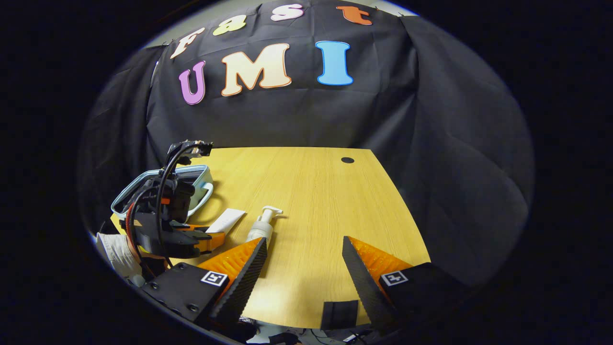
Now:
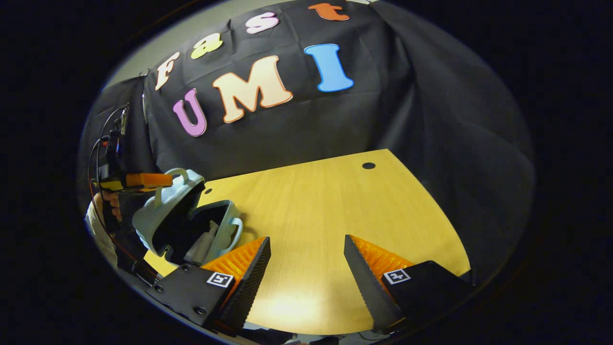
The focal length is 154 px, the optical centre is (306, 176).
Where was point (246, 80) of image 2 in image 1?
[253, 61]
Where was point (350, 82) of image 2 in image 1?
[350, 80]
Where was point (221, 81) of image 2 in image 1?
[230, 58]
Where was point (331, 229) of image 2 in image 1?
[295, 208]
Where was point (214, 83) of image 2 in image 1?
[224, 59]
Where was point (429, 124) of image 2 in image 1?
[418, 134]
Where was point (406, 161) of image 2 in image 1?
[387, 165]
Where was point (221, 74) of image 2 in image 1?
[233, 52]
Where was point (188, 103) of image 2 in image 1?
[194, 73]
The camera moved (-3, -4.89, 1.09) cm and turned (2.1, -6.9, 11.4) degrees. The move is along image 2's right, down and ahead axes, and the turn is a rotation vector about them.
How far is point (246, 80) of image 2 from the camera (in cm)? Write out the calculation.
Same point in image 1: (253, 61)
Lens distortion: too large to triangulate
Estimated depth ≈ 59.4 cm
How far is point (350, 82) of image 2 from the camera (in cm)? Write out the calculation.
Same point in image 1: (350, 80)
Lens distortion: too large to triangulate
Estimated depth ≈ 58.0 cm
